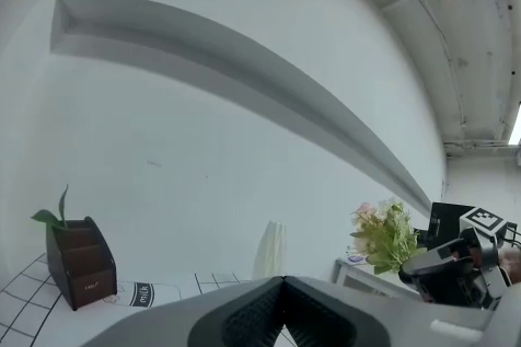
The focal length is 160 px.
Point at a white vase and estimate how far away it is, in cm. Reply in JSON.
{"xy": [269, 263], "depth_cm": 35.3}
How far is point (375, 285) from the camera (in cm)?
74.8
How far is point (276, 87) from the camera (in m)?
0.608
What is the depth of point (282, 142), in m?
0.664
